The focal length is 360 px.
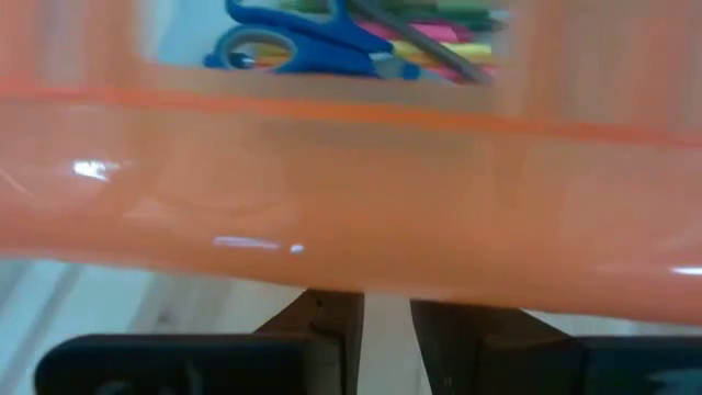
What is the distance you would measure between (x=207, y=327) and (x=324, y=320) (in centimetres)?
12.2

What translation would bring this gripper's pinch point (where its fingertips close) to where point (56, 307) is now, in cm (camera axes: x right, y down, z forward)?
(-15.0, 3.2, 5.6)

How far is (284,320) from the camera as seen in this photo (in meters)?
0.063

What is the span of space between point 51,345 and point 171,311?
0.054 metres

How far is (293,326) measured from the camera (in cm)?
6.1

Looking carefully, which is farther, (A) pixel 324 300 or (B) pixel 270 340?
(A) pixel 324 300

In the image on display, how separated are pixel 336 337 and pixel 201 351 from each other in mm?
26

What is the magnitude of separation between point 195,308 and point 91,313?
49mm

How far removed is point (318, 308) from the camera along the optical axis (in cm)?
6.7

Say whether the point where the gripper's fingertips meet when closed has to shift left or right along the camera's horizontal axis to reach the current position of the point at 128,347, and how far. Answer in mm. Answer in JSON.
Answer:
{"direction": "left", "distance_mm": 33}

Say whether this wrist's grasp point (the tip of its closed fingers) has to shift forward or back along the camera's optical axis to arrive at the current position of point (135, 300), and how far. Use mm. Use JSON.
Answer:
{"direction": "forward", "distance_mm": 58}

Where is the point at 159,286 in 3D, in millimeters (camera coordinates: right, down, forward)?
(-92, 42, 169)

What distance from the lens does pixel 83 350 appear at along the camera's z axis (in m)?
0.035

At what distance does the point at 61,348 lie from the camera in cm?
3.5

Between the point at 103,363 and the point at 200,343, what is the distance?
0.034 ft

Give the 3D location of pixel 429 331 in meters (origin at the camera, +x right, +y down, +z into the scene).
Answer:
(0.018, 0.031, 0.084)

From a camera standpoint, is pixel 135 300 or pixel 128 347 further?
pixel 135 300

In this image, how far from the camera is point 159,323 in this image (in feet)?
0.534

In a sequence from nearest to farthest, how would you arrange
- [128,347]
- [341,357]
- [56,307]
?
1. [128,347]
2. [341,357]
3. [56,307]

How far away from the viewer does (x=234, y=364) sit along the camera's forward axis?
0.036 metres

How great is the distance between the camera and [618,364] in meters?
0.036

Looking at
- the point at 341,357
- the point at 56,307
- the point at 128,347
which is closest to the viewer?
the point at 128,347

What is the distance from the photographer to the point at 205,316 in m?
0.164

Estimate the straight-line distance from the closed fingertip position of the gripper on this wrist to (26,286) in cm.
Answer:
17.9

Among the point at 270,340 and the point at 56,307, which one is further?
the point at 56,307

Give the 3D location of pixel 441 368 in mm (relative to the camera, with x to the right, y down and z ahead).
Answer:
(19, 36, 77)

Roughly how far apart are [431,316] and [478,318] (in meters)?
0.019
